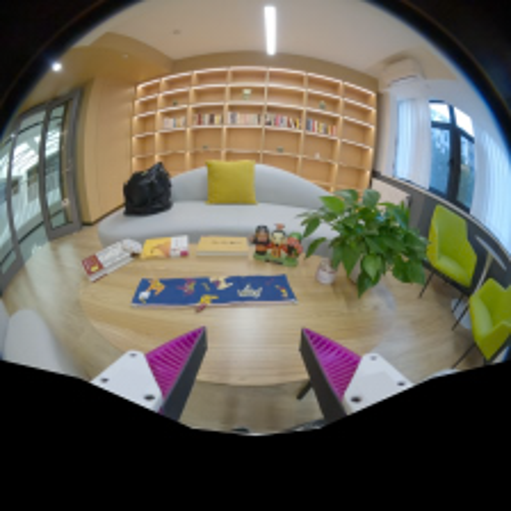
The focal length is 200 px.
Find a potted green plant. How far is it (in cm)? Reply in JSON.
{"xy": [366, 233], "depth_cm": 49.4}
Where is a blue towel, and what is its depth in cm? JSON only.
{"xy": [213, 290], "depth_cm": 59.1}
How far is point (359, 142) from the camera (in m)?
2.573
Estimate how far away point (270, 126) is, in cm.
245.7
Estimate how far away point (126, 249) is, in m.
0.677
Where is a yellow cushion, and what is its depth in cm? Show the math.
Location: (231, 181)
Opposite edges: (208, 182), (254, 182)
Apparent size = 254 - 208 = 46 px
Actual size: about 37.0 cm
Depth = focal length * actual size / apparent size = 200 * 37.0 / 46 = 160.9 cm
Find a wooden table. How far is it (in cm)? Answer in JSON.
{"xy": [240, 338], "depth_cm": 45.6}
